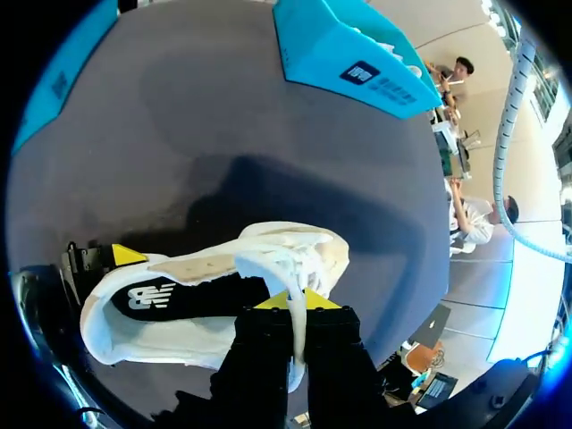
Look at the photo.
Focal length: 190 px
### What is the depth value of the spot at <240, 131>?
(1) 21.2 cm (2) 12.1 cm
1

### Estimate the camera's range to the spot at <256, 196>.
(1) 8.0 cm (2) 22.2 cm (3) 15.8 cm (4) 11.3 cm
2

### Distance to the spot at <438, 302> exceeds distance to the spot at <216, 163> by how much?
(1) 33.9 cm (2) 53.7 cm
1

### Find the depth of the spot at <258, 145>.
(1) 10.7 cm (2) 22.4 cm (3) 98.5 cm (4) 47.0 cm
2

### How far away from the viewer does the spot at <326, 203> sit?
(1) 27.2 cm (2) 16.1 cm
1

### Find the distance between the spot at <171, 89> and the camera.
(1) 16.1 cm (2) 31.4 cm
1

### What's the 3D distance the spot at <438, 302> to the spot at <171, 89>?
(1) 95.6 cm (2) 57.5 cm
1

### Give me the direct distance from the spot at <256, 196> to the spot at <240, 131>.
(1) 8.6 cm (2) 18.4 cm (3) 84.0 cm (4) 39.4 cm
1

